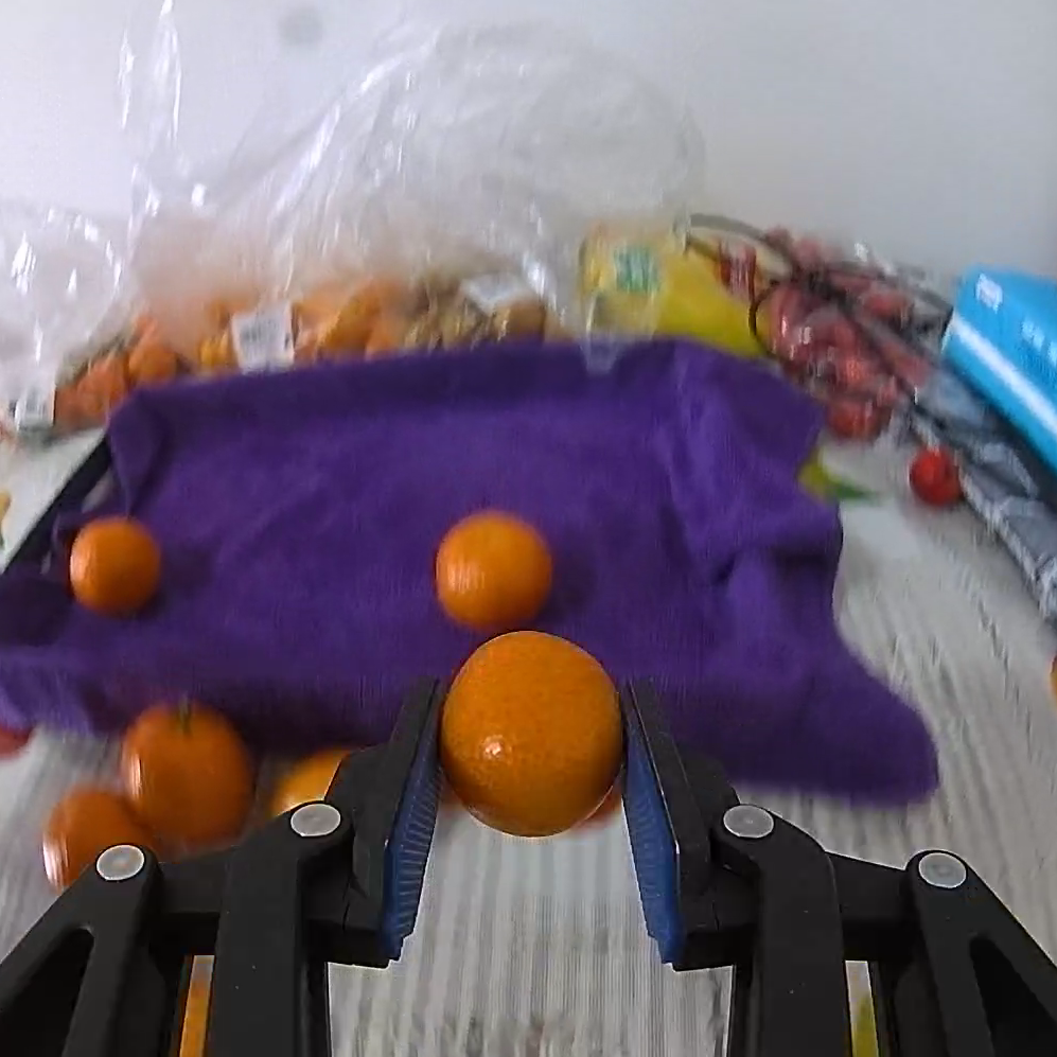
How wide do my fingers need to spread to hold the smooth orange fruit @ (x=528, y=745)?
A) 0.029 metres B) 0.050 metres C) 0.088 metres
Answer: A) 0.029 metres
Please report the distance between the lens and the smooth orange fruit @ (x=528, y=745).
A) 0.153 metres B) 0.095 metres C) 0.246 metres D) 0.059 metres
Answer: B) 0.095 metres
